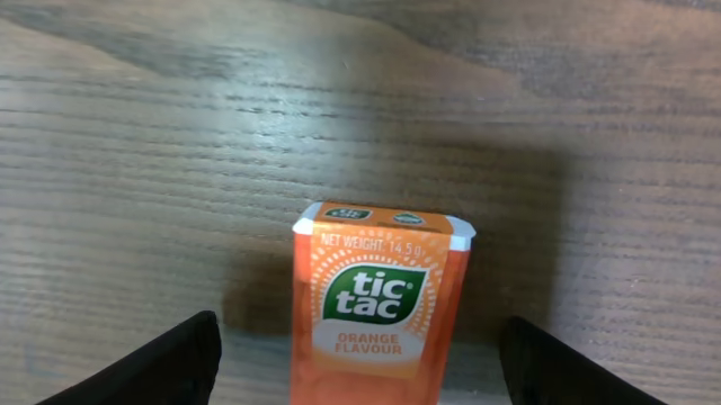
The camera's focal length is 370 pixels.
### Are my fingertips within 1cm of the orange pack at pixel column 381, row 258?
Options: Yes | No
No

